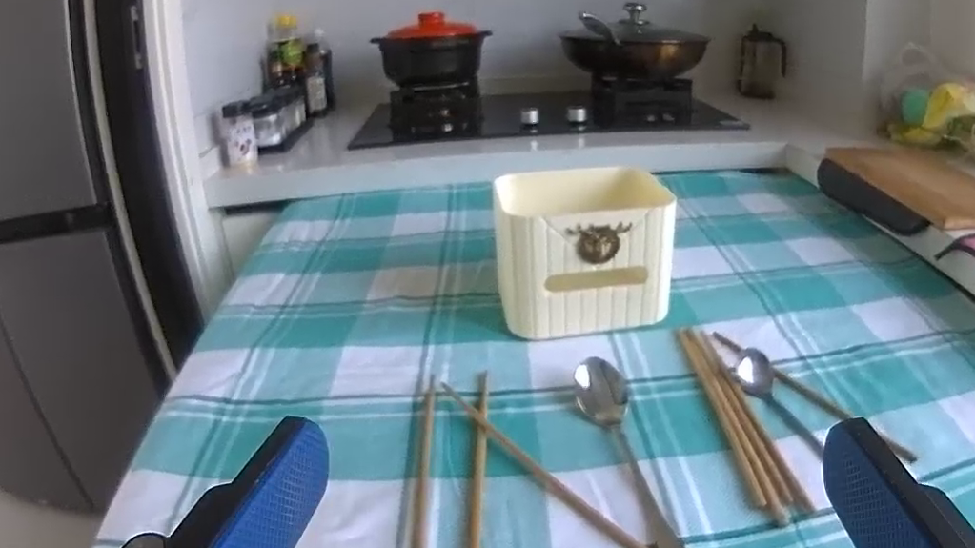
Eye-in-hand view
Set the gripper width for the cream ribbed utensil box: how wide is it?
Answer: 15.7 centimeters.
